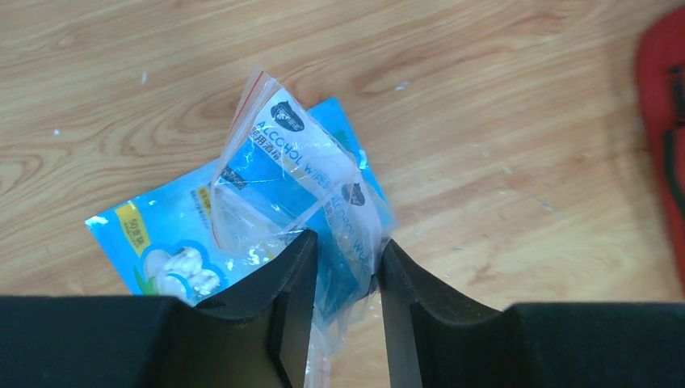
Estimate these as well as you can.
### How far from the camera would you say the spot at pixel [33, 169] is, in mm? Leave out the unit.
218

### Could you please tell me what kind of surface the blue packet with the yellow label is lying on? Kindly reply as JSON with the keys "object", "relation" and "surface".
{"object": "blue packet with the yellow label", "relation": "on", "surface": "wood-grain surface"}

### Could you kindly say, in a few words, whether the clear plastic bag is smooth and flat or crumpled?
Crumpled

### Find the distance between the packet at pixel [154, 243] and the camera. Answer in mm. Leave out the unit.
218

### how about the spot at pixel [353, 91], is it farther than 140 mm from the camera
Yes.

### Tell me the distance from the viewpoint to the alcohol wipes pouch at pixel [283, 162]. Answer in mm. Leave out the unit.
140

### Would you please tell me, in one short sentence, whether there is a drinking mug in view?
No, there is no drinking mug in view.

